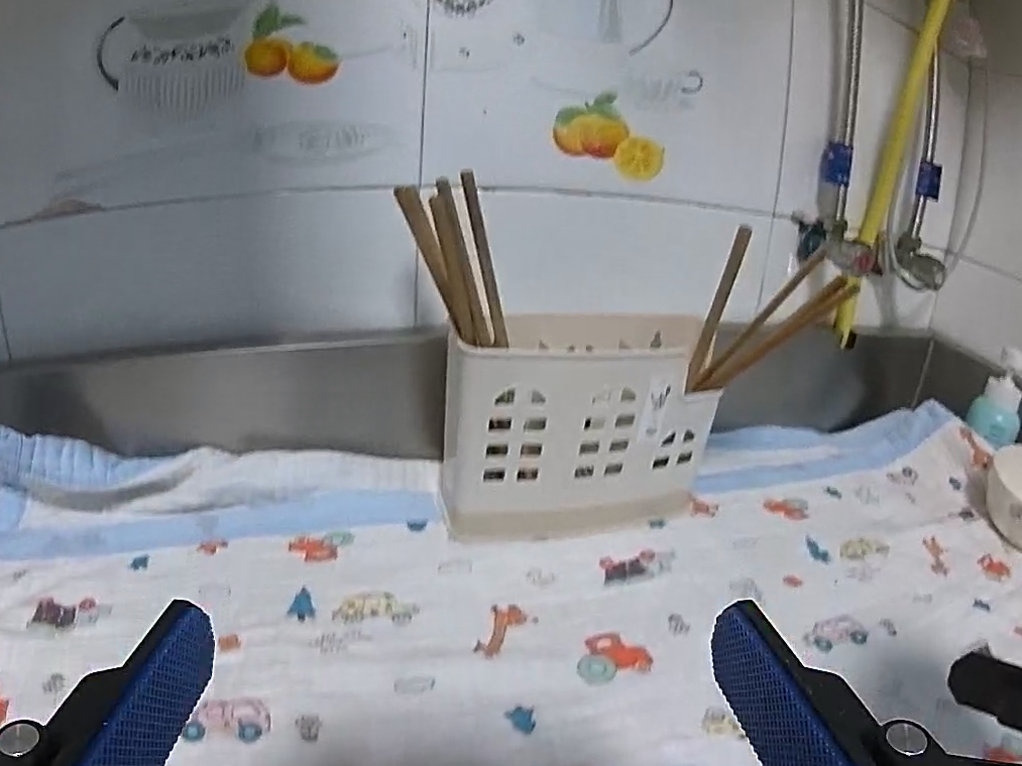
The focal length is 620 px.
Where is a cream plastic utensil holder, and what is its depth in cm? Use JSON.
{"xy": [571, 431], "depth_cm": 39.4}
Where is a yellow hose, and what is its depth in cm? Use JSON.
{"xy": [886, 181], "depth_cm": 47.9}
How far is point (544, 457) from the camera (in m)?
0.402
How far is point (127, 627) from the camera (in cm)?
32.3
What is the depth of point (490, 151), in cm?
42.4
